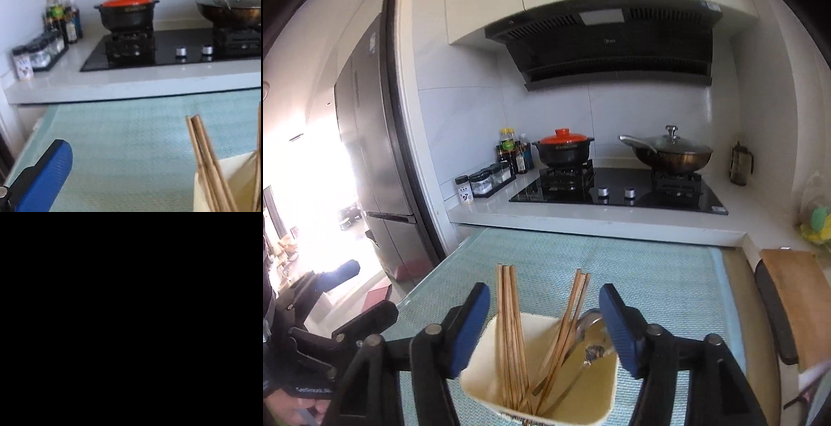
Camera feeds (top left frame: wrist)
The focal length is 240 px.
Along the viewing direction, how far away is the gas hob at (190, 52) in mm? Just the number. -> 767
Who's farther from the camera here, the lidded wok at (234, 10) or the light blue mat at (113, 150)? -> lidded wok
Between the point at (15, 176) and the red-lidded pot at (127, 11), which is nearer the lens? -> point at (15, 176)
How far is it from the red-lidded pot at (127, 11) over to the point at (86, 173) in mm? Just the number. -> 555
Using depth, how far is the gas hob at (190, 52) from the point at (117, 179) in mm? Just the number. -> 519
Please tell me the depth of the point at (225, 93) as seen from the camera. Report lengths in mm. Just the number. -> 614
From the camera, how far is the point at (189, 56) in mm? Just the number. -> 733
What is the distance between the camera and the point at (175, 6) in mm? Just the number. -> 1052
